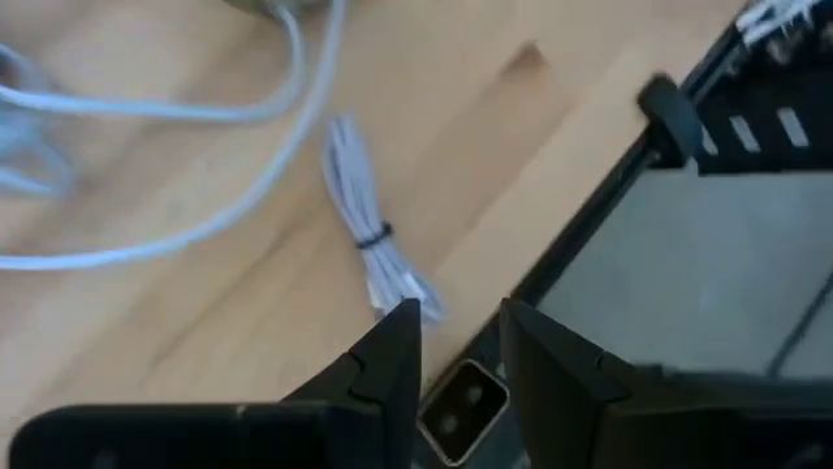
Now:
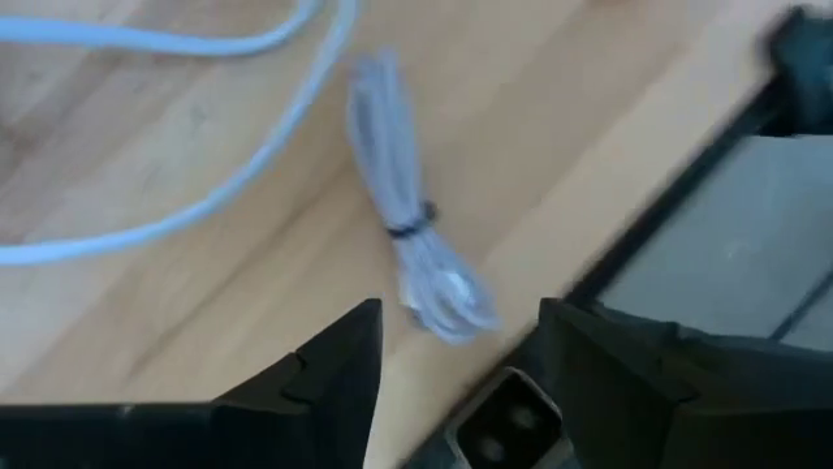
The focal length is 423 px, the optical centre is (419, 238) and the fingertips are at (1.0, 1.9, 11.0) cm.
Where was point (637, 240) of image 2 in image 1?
[562, 253]
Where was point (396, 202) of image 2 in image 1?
[361, 221]
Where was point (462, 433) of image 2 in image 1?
[428, 416]
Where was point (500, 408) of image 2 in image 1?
[457, 390]
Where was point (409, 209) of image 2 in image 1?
[371, 226]
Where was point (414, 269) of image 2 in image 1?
[377, 274]
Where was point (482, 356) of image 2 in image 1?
[441, 349]
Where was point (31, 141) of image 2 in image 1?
[94, 184]
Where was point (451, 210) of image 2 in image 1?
[403, 228]
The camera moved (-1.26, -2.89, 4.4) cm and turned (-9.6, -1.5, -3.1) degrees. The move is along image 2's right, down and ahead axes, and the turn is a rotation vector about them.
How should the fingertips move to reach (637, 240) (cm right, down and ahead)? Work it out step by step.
In image 1: (562, 253)
Lens distortion: small
Without the rotation = (562, 253) rotated by (9.6, 1.5, 3.1) degrees = (576, 190)
Disparity in x = 576 - 637 = -61 px
Pixels from centre = 576 - 419 = 157 px
Depth = (focal length * move right - pixels from centre * move ahead) / disparity = (423 * (-1.26) - 157 * 4.4) / (-61) = (-532.98 - 690.8) / (-61) = -1223.78 / (-61) = 20.1 cm
Right of the camera = (x - centre x) * depth / focal length = (637 - 419) * 20.1 / 423 = 10.4 cm
Down from the camera = (y - centre y) * depth / focal length = (240 - 238) * 20.1 / 423 = 0.1 cm
From the fingertips = (right, down, depth) - fingertips = (10.4, 0.1, 20.1) - (1.0, 1.9, 11.0) = (9.4, -1.8, 9.1) cm
If I closed now, would that point be between the fingertips? no
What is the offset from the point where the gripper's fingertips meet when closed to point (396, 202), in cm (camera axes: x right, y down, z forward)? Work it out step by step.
In image 1: (361, 221)
Lens distortion: small
Without the rotation = (361, 221) rotated by (9.6, 1.5, 3.1) degrees = (374, 146)
Disparity in y = 146 - 202 = -56 px
Pixels from centre = 146 - 238 = -92 px
Depth = (focal length * move down - pixels from centre * move ahead) / disparity = (423 * (-2.89) - (-92) * 4.4) / (-56) = (-1222.47 - (-404.8)) / (-56) = -817.67 / (-56) = 14.6 cm
Right of the camera = (x - centre x) * depth / focal length = (396 - 419) * 14.6 / 423 = -0.8 cm
Down from the camera = (y - centre y) * depth / focal length = (202 - 238) * 14.6 / 423 = -1.2 cm
From the fingertips = (right, down, depth) - fingertips = (-0.8, -1.2, 14.6) - (1.0, 1.9, 11.0) = (-1.8, -3.1, 3.6) cm
If I closed now, would that point be between the fingertips? no
